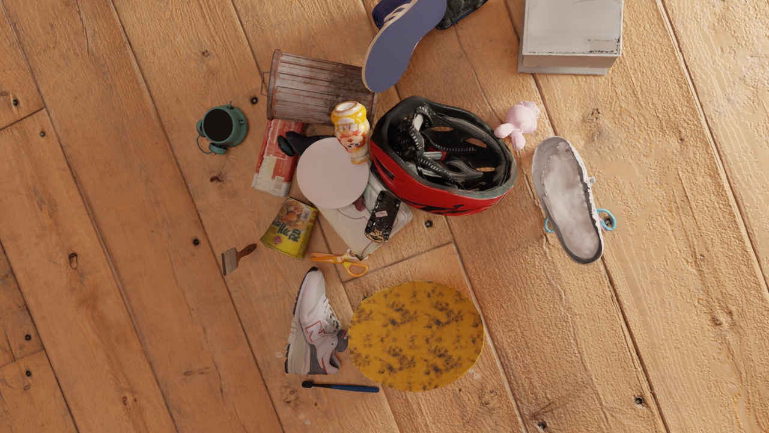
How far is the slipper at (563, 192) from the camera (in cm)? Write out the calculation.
Opposite edges: (549, 137), (583, 264)
Physical size across the line of sight ≈ 24.1 cm
Size in pixels = √((583 − 549)² + (264 − 137)²) = 131 px
Focal length ≈ 550 px
Distance = focal length × physical size / size in pixels = 550 × 24.1 / 131 = 101.2 cm
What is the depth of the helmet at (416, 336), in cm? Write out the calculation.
Opposite edges: (347, 338), (484, 338)
Physical size across the line of sight ≈ 26.5 cm
Size in pixels = 484 − 347 = 137 px
Distance = focal length × physical size / size in pixels = 550 × 26.5 / 137 = 106.4 cm
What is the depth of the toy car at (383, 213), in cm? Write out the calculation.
Opposite edges: (391, 193), (373, 241)
Physical size across the line of sight ≈ 9.4 cm
Size in pixels = √((391 − 373)² + (241 − 193)²) = 51 px
Distance = focal length × physical size / size in pixels = 550 × 9.4 / 51 = 101.4 cm
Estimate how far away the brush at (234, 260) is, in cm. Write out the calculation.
Opposite edges: (222, 267), (256, 244)
Physical size across the line of sight ≈ 8.5 cm
Size in pixels = √((256 − 222)² + (267 − 244)²) = 41 px
Distance = focal length × physical size / size in pixels = 550 × 8.5 / 41 = 114.0 cm
